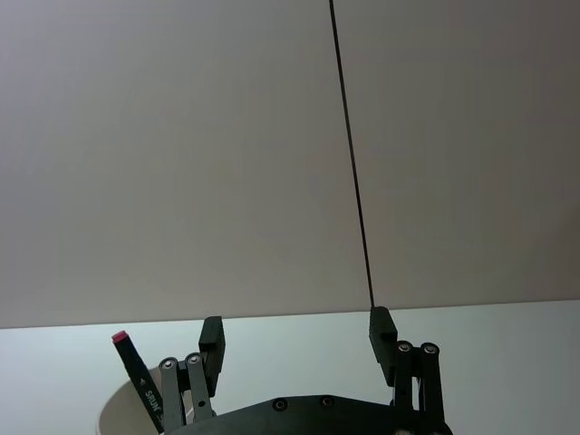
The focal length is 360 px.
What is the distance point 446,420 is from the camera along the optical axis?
1.212 ft

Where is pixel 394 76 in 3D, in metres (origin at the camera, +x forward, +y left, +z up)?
(0.422, -0.127, 0.168)

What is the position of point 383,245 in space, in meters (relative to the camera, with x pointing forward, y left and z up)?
(0.509, -0.137, -0.039)

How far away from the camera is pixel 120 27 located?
456 millimetres

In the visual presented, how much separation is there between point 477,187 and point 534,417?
0.852 ft

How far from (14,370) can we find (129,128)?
1.462ft

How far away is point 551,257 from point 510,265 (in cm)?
5.0

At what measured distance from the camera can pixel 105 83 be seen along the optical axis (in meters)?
0.489

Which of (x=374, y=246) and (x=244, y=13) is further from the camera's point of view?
(x=374, y=246)

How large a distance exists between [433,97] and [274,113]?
196 mm

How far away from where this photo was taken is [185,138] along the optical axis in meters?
0.499

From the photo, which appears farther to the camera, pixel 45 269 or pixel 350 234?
pixel 45 269

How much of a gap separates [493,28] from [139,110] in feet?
1.470

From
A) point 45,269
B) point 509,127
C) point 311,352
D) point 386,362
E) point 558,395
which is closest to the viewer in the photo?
point 386,362

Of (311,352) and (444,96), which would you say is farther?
(311,352)

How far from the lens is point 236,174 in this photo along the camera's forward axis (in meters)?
0.507

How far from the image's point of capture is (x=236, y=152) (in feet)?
1.620

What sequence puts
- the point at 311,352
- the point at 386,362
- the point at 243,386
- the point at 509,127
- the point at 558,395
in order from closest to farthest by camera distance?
the point at 386,362
the point at 558,395
the point at 509,127
the point at 243,386
the point at 311,352

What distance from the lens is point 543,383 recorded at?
0.388 metres

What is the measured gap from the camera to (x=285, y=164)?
489mm

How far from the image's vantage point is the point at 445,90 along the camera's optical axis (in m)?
0.417

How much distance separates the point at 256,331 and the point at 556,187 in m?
0.457

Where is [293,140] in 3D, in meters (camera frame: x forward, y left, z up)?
(0.474, -0.007, 0.102)
